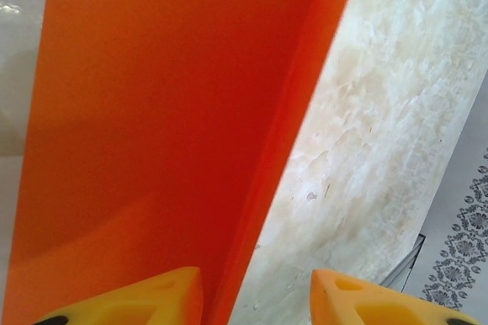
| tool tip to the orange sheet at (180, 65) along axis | 1.5 in. |
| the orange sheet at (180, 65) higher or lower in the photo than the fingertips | Higher. |
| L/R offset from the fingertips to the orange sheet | 1.0 in left. |
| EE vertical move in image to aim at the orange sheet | Up. |
